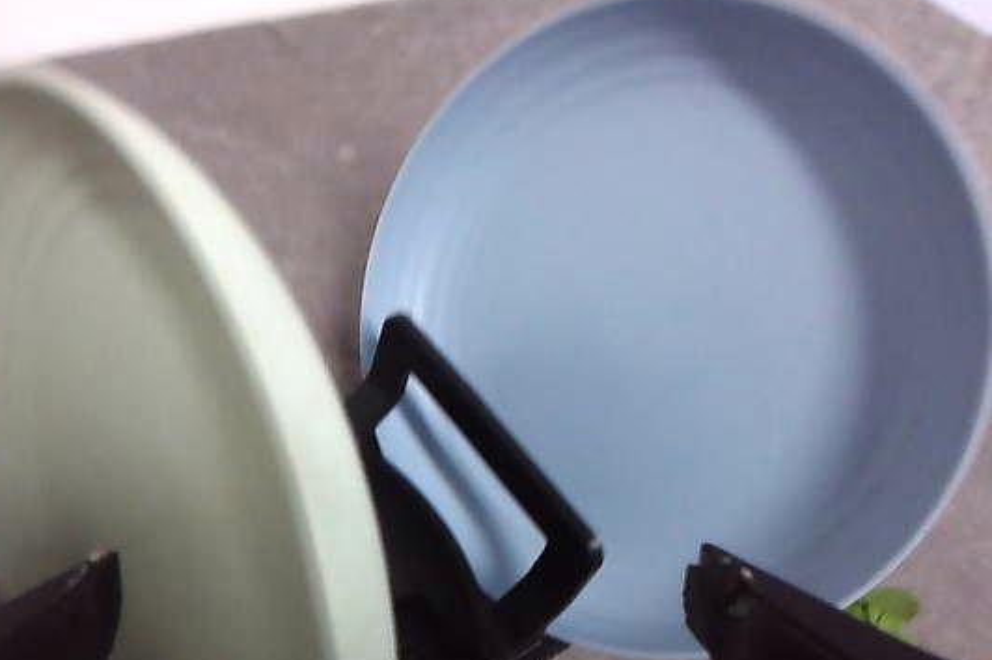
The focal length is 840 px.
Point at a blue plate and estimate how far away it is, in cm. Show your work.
Pixel: (687, 228)
Endpoints: (517, 41), (884, 574)
Size in the image = √((884 − 517)² + (574 − 41)²) = 647 px
Actual size ≈ 19.5 cm
Distance = focal length × actual size / size in the image = 840 × 19.5 / 647 = 25.3 cm
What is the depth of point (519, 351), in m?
0.31
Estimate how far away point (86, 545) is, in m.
0.18
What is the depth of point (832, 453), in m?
0.24
